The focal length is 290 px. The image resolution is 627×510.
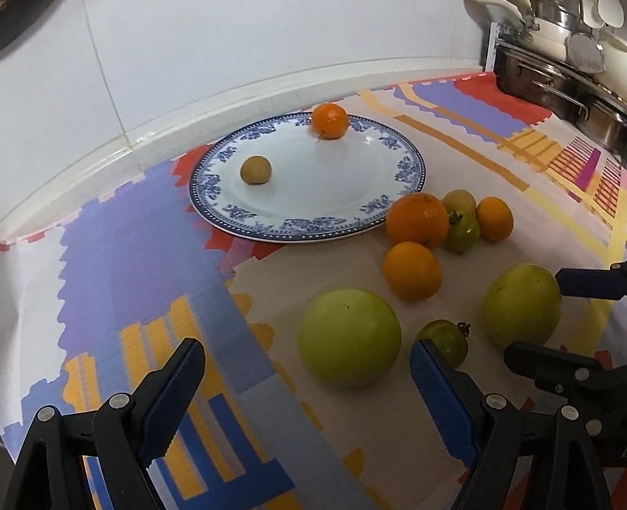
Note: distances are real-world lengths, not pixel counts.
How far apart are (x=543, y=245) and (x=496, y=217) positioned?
0.066 metres

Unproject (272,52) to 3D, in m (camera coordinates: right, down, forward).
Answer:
(-0.049, -0.250, 0.293)

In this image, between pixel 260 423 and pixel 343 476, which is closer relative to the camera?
pixel 343 476

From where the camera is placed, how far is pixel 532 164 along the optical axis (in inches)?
10.93

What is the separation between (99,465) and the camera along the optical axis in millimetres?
102

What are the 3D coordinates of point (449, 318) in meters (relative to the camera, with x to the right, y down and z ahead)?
(0.082, 0.038, 0.159)

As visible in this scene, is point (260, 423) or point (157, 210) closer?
point (260, 423)

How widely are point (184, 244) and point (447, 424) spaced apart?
213 millimetres

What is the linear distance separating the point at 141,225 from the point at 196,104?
15.9 cm

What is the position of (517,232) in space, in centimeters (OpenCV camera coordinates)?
(17.3, -2.0, 20.2)

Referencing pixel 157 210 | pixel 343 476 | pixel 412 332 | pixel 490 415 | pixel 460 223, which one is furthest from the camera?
pixel 157 210

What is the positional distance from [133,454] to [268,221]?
179 mm

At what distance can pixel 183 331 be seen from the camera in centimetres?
16.5

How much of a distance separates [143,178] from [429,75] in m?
0.497

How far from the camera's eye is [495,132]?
33.3 cm

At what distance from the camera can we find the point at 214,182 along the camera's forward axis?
253 mm

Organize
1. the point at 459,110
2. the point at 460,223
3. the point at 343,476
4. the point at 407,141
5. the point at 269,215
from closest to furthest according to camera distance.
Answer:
the point at 343,476, the point at 460,223, the point at 269,215, the point at 407,141, the point at 459,110

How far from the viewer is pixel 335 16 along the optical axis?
29.3 centimetres

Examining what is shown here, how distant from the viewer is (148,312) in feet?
0.576

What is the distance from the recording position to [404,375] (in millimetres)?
140

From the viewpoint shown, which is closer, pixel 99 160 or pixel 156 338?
pixel 156 338

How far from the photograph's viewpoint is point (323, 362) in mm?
119

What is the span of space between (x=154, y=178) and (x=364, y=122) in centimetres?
24.8
